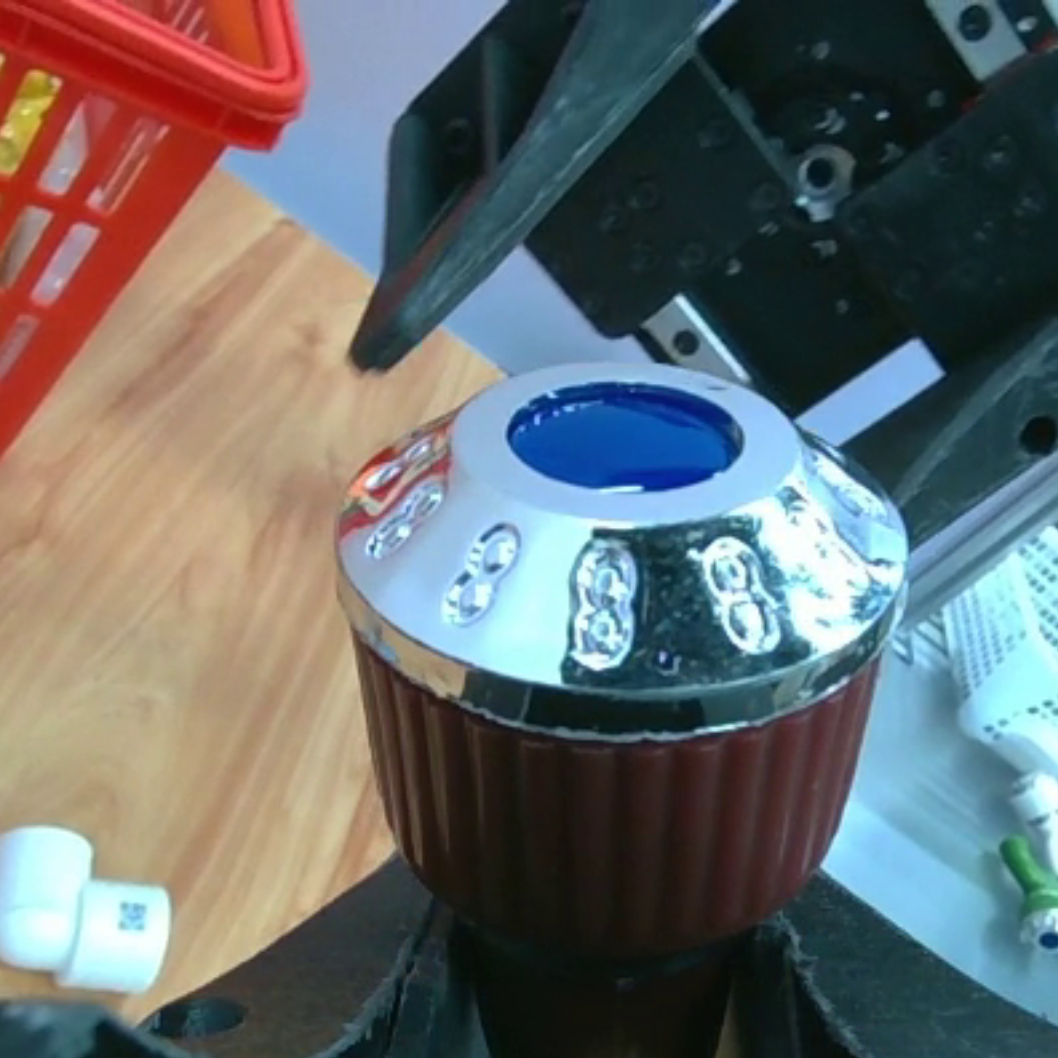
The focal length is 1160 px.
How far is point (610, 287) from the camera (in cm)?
23.1
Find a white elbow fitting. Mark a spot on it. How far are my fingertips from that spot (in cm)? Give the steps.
Where the fingertips would meet: at (602, 788), depth ≈ 14.9 cm
White elbow fitting: at (78, 928), depth ≈ 38.3 cm
Ahead = object depth - fingertip depth = 38.3 - 14.9 = 23.4 cm
Right of the fingertips ≈ -17.7 cm
Down from the fingertips ≈ 7.5 cm
Distance = √(ahead² + right² + down²) = √(23.4² + (-17.7)² + 7.5²) = 30.3 cm
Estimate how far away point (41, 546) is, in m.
0.50
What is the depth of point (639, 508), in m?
0.07
